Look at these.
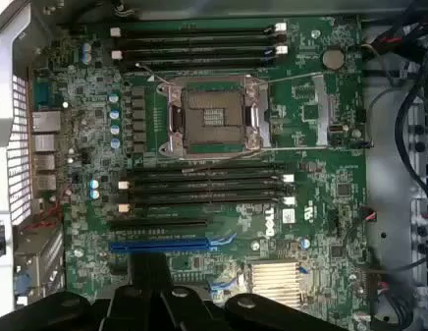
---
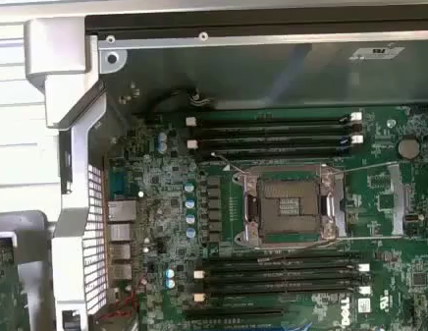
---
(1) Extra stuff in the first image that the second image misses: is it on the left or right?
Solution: right
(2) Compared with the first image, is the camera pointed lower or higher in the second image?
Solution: higher
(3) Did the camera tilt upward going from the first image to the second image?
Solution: yes
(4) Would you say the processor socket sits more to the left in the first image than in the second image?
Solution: yes
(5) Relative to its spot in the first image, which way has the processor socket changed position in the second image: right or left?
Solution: right
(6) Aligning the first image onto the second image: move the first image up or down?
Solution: down
